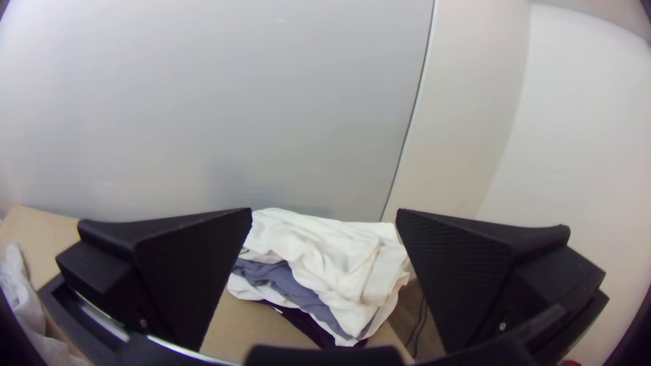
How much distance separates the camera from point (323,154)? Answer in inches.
25.2 in

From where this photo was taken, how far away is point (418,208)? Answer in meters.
0.940 m

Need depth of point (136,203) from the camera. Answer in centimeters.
45.6 cm

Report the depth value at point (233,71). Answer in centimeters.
45.7 cm

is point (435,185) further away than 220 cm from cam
nope

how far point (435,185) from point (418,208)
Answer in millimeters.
127 mm

